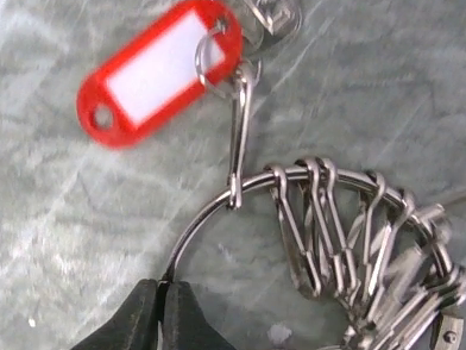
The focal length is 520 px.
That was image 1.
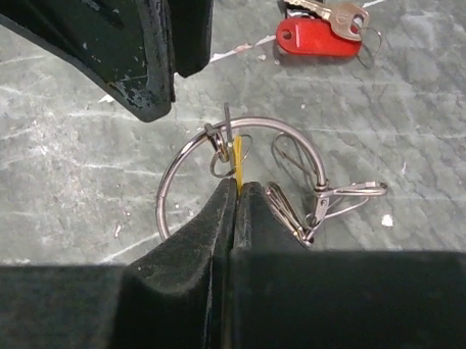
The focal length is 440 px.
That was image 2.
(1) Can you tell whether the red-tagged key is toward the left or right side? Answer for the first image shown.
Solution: Left
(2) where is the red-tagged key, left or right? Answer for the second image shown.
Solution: Right
